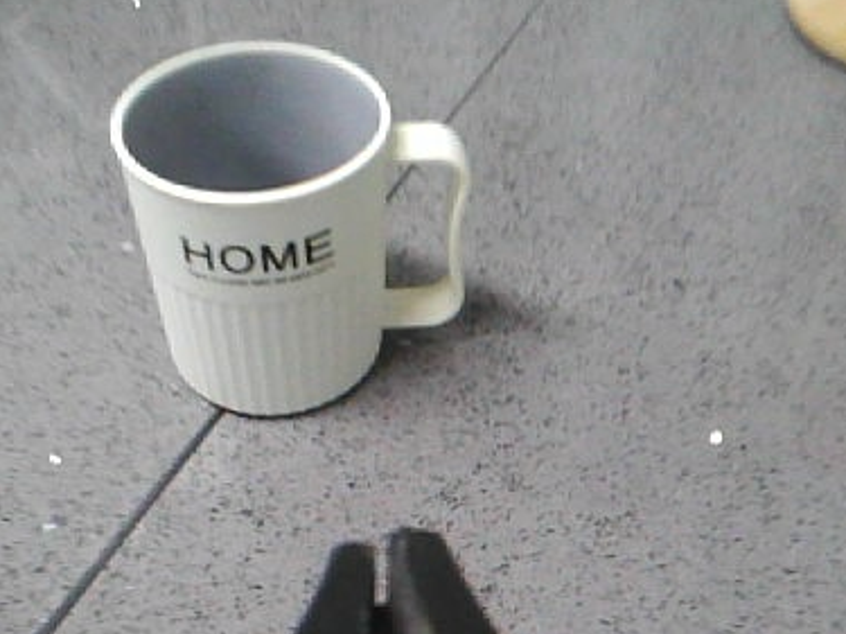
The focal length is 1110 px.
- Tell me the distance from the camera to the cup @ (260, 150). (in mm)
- Approx. 371 mm.
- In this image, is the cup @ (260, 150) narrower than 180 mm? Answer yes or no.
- Yes.
